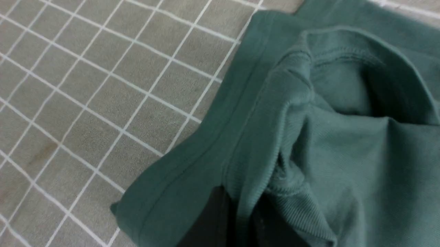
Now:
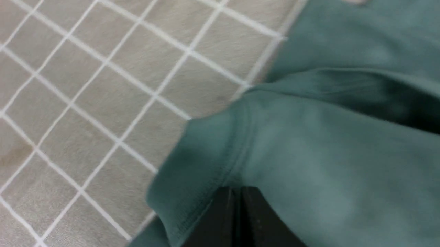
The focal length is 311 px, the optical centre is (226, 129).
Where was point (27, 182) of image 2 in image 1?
[55, 169]
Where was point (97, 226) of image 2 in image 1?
[109, 194]
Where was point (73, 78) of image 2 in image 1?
[85, 88]
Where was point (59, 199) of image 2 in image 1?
[80, 178]
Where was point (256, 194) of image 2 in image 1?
on the gripper
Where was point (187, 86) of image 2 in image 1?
[171, 84]
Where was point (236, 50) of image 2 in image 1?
[207, 54]
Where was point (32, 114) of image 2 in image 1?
[56, 119]
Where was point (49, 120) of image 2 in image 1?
[69, 122]
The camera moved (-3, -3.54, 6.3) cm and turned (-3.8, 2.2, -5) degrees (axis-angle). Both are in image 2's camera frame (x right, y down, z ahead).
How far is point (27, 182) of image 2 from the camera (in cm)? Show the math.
In image 1: (55, 169)
Lens distortion: small
With the camera's turn undone = (55, 169) rotated by (3.8, -2.2, 5) degrees = (38, 133)
Disparity in y = 133 - 182 = -49 px
Pixels from centre = 133 - 129 = 4 px
Depth = (focal length * move down - pixels from centre * move ahead) / disparity = (311 * (-3.54) - 4 * 6.3) / (-49) = (-1100.94 - 25.2) / (-49) = -1126.14 / (-49) = 23.0 cm
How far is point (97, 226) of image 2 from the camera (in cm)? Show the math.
In image 1: (109, 194)
Lens distortion: small
With the camera's turn undone = (109, 194) rotated by (3.8, -2.2, 5) degrees = (92, 163)
Disparity in y = 163 - 226 = -63 px
Pixels from centre = 163 - 129 = 34 px
Depth = (focal length * move down - pixels from centre * move ahead) / disparity = (311 * (-3.54) - 34 * 6.3) / (-63) = (-1100.94 - 214.2) / (-63) = -1315.14 / (-63) = 20.9 cm
